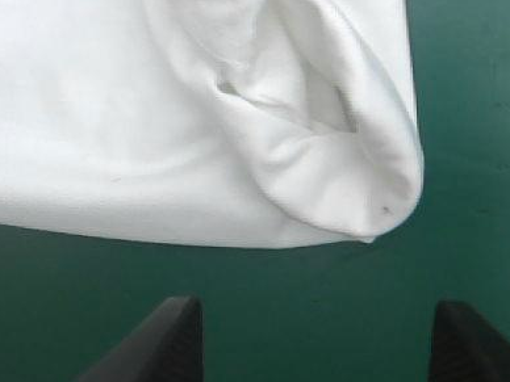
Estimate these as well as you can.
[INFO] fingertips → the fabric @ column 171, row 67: 4.2 in
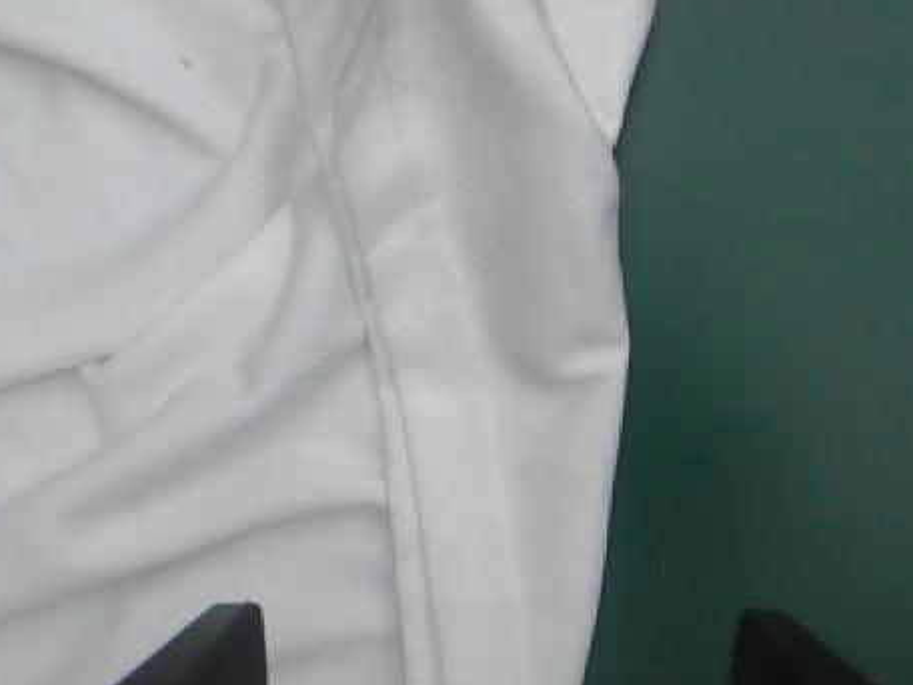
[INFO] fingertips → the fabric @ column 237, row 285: 6.1 in
